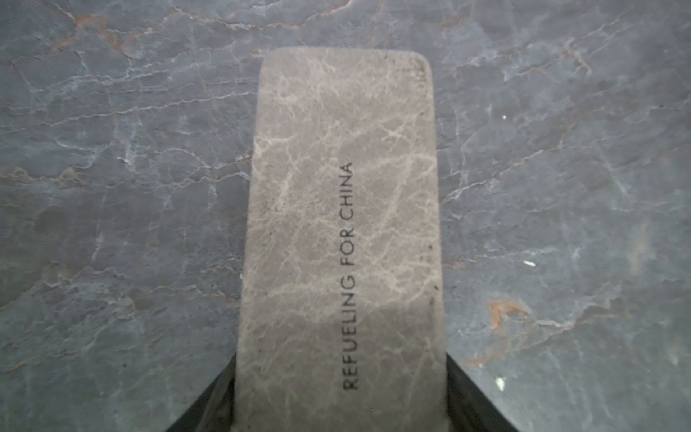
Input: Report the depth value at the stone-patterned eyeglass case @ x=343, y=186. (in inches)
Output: Approximately 3.3 inches
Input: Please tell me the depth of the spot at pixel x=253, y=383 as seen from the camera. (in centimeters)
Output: Approximately 7.1 centimeters
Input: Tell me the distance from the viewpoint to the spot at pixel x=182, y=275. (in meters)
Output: Approximately 0.111 meters
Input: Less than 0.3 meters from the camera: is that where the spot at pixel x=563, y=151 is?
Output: Yes
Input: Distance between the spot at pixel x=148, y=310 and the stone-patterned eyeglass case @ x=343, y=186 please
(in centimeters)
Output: Approximately 10.3 centimeters
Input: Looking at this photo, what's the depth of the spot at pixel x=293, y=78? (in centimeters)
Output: Approximately 9.1 centimeters
